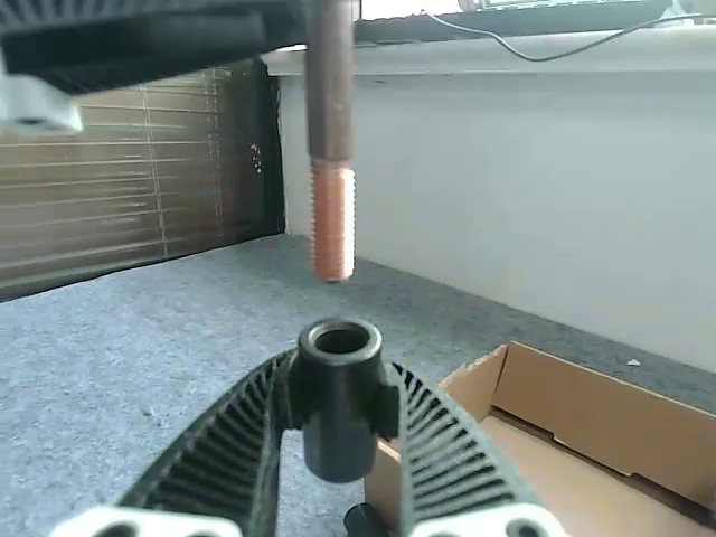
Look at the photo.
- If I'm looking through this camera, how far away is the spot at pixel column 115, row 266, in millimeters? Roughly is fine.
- About 667mm
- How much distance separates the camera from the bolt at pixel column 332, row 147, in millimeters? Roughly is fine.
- About 110mm
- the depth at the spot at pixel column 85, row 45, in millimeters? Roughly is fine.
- About 97mm
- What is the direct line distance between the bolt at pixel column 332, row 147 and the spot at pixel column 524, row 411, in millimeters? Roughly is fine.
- About 297mm
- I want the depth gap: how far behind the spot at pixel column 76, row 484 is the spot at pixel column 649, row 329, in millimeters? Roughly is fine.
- About 148mm
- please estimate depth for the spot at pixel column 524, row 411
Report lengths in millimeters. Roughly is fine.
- About 353mm
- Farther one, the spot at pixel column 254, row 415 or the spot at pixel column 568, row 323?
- The spot at pixel column 568, row 323
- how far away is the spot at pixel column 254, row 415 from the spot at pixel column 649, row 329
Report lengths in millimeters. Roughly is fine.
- About 449mm
